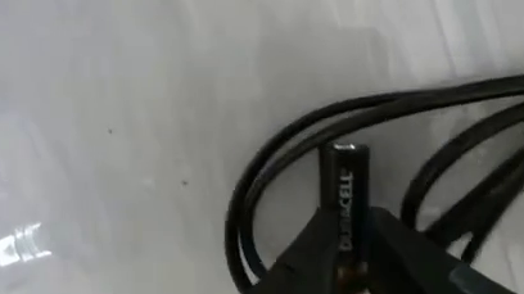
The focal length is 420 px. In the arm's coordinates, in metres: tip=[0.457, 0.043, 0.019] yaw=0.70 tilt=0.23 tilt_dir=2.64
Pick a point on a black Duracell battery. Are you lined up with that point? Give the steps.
Black Duracell battery: at (343, 184)
Spot straight below the gripper: (357, 212)
Offset right in the picture ~ -0.004 m
Offset up in the picture ~ 0.012 m
Picture right, in the arm's axes = (cos(yaw), sin(yaw)) = (cos(0.70), sin(0.70)) = (0.765, 0.644)
Picture up, in the arm's axes = (-sin(yaw), cos(yaw)) = (-0.644, 0.765)
Move = offset right * picture right + offset up * picture up = -0.004 * (0.765, 0.644) + 0.012 * (-0.644, 0.765) = (-0.011, 0.007) m
New position = tip + move = (0.457, 0.043) + (-0.011, 0.007) = (0.446, 0.050) m
Distance to move = sqrt((-0.011)**2 + 0.007**2) = 0.013 m
Lined up (within 0.02 m)? 0.013 < 0.02, so yes
